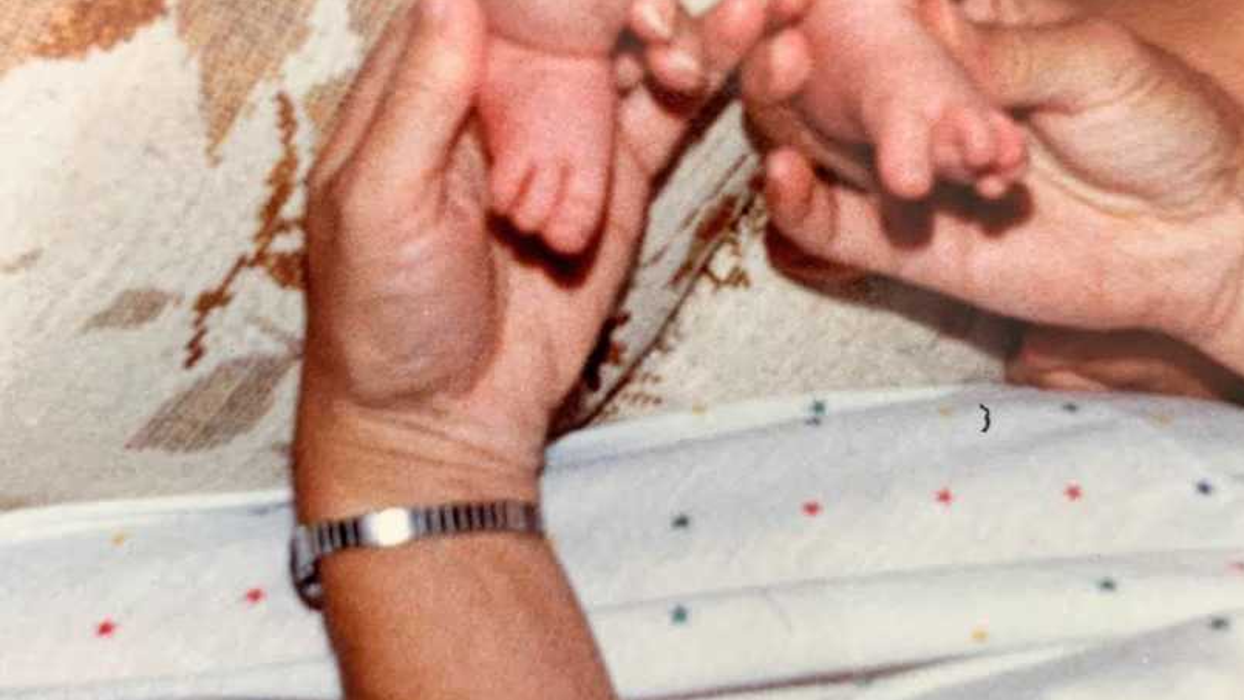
Given the surface at x=736, y=360 and the surface at x=104, y=584, the farther one from the lens is the surface at x=736, y=360.
The wristwatch is at a depth of 21.0 inches.
The distance between the lens and the surface at x=195, y=44 is 20.2 inches.
The segment joining the surface at x=104, y=584 and the wristwatch at x=399, y=533 has a length of 2.9 inches.
The camera sees the surface at x=982, y=516 at a depth of 22.1 inches.
